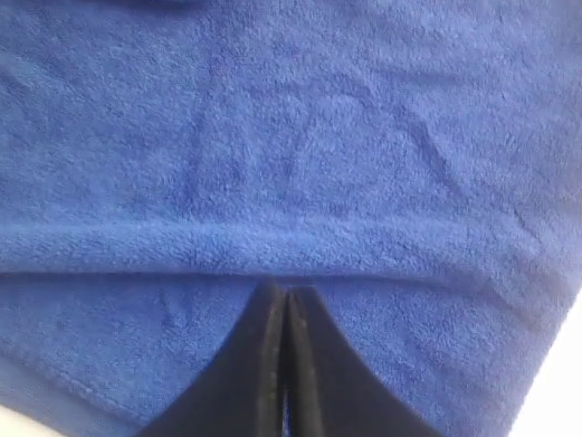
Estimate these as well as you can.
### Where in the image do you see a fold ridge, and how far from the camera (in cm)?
(285, 248), 21.4 cm

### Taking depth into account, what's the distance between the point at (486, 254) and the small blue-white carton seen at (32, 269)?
small blue-white carton not visible

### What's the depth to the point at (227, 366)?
8.5 cm

